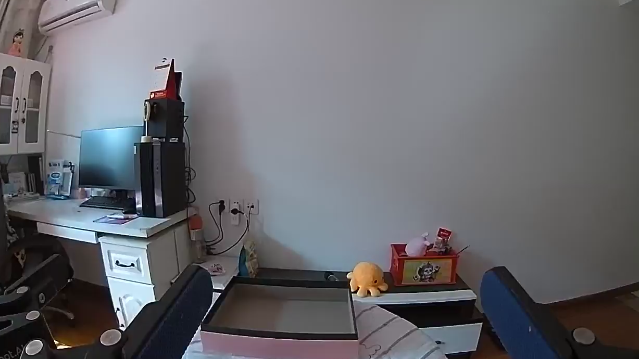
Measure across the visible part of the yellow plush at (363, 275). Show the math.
Physical size: about 17.7 cm
Edges: (359, 262), (372, 297)
Size in the image = sqrt((372 - 359)^2 + (297 - 262)^2) = 37 px
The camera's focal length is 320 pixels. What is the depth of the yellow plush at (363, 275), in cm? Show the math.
Distance from the camera = focal length * physical size / size in the image = 320 * 17.7 / 37 = 153.1 cm
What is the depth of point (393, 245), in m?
1.71
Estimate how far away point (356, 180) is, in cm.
171.0
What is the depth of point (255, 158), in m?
1.69
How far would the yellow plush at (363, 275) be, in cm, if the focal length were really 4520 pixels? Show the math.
Distance from the camera = focal length * physical size / size in the image = 4520 * 17.7 / 37 = 2162.3 cm
